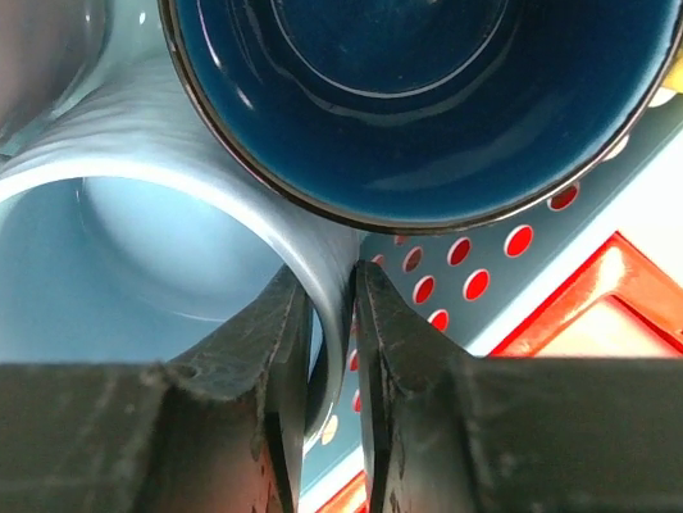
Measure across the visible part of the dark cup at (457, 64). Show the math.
Real span ≈ 8.5 cm
Endpoints: (178, 64), (668, 64)
Span in the image = 668 − 178 = 490 px
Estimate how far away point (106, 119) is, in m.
0.115
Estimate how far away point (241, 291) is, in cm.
18.0
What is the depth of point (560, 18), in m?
0.121
